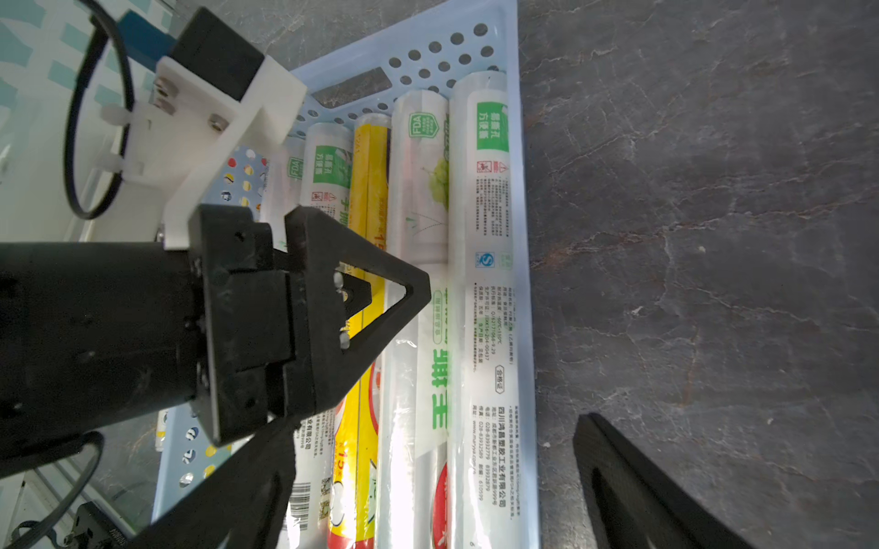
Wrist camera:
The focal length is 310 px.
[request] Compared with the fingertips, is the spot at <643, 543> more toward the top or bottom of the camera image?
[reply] Bottom
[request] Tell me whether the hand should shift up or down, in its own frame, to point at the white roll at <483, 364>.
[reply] Down
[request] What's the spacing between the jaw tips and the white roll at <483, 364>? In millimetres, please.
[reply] 79 millimetres
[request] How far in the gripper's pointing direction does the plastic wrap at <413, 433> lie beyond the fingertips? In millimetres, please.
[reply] 63 millimetres
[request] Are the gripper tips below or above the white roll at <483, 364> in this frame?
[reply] Below
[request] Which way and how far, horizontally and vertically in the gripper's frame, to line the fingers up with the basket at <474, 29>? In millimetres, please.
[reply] Right 23 millimetres / up 124 millimetres
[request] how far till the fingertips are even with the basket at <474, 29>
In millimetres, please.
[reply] 160 millimetres
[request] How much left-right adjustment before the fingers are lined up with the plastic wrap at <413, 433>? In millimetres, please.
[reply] Left 13 millimetres
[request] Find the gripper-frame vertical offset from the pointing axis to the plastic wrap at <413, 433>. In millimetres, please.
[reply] Down 81 millimetres
